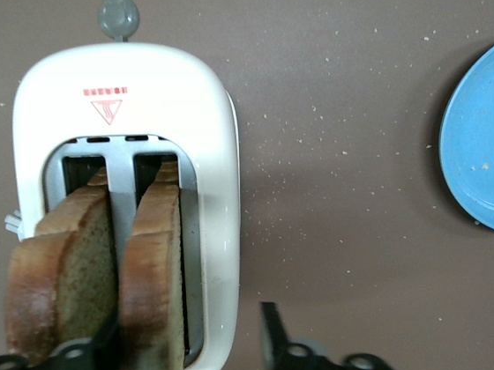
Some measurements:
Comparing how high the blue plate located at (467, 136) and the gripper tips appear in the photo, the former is higher.
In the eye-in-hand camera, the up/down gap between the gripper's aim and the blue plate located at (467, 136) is 98 mm up.
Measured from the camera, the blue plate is 327 mm away.
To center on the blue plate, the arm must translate right.
